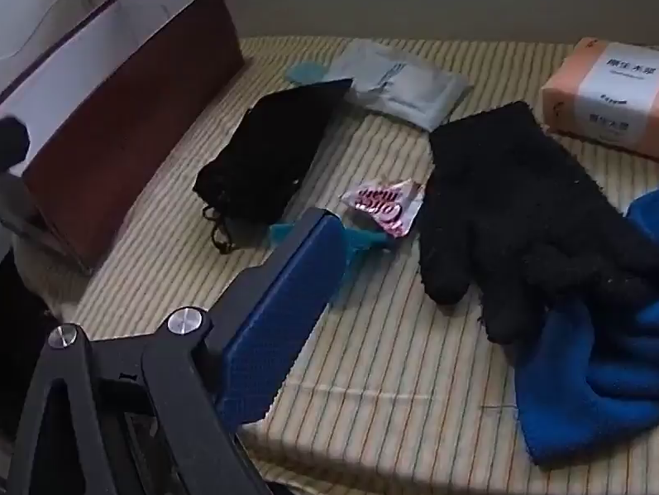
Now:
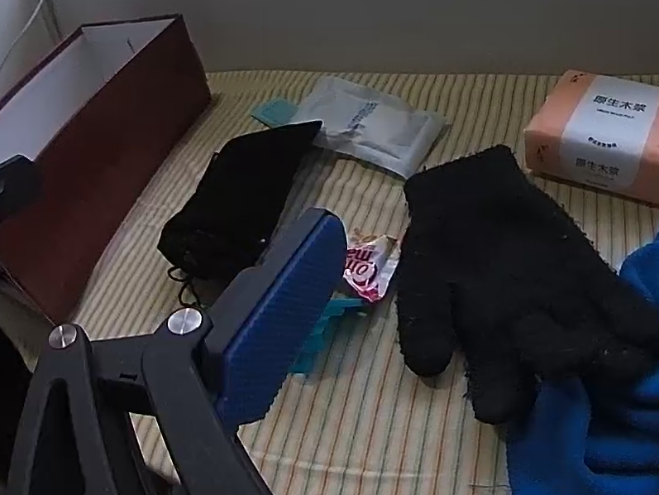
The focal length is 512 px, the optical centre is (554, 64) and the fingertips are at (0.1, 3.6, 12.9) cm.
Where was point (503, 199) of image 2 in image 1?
[520, 148]
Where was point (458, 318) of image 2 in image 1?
[474, 251]
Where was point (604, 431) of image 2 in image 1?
[605, 356]
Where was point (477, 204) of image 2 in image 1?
[496, 153]
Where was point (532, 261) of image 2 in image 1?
[545, 202]
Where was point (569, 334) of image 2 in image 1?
[574, 259]
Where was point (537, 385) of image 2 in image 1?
[545, 314]
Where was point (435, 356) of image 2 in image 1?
[452, 286]
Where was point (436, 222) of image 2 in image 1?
[458, 168]
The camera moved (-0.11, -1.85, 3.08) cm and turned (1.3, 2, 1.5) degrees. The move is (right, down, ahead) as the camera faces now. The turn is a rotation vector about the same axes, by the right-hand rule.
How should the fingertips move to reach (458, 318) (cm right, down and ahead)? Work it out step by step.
In image 1: (474, 251)
Lens distortion: too large to triangulate
Depth by eye ≈ 24.4 cm
Right of the camera ≈ -5.1 cm
Down from the camera ≈ 13.4 cm
Offset = (right, down, depth) - fingertips = (-5.1, 13.4, 24.4) - (0.1, 3.6, 12.9) = (-5.2, 9.8, 11.5) cm
Would the fingertips close on that exact spot? no
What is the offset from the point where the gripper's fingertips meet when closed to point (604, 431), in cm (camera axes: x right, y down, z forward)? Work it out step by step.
In image 1: (605, 356)
Lens distortion: too large to triangulate
Depth by eye ≈ 19.2 cm
Right of the camera ≈ 2.3 cm
Down from the camera ≈ 17.0 cm
Offset = (right, down, depth) - fingertips = (2.3, 17.0, 19.2) - (0.1, 3.6, 12.9) = (2.2, 13.4, 6.3) cm
Would the fingertips close on that exact spot? no
